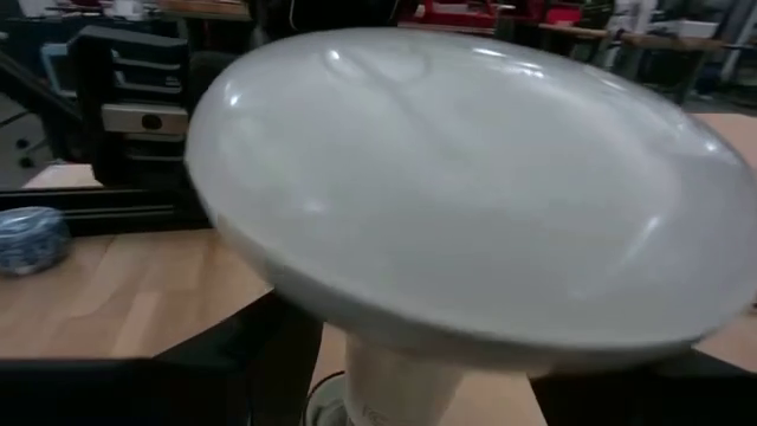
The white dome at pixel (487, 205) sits 51 mm from the gripper's fingertips.
